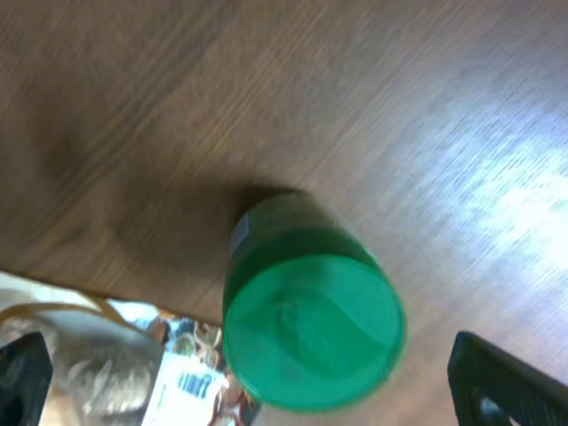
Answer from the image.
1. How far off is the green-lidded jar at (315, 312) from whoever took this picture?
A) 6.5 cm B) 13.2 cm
B)
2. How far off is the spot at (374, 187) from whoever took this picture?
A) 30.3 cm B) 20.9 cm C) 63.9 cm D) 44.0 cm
B)
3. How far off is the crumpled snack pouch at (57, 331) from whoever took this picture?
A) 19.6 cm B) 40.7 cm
A)
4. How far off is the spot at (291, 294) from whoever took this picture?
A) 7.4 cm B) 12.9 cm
B)
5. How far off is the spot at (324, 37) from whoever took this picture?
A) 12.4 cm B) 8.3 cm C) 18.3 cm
C)
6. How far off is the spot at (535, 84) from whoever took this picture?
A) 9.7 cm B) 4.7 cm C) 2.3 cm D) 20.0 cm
D)
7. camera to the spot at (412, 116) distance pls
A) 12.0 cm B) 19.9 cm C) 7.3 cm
B)
